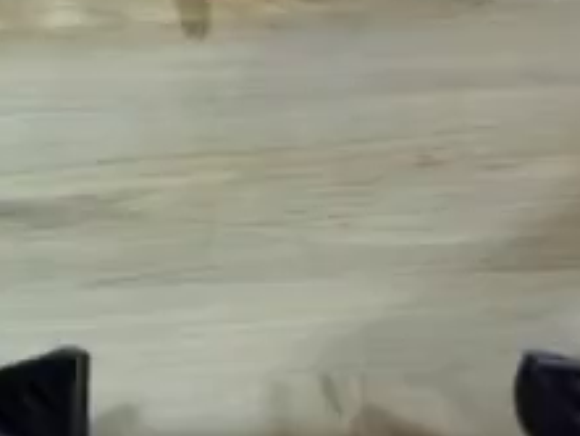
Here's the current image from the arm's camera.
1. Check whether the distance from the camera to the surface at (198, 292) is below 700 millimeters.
yes
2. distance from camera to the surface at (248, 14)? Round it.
That's 51 centimeters.
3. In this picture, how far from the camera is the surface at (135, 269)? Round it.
I'd estimate 46 centimeters.
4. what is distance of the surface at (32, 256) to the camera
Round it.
Roughly 45 centimeters.
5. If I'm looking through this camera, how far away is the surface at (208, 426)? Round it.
Its depth is about 44 centimeters.
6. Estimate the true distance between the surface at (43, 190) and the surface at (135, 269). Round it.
Around 6 centimeters.
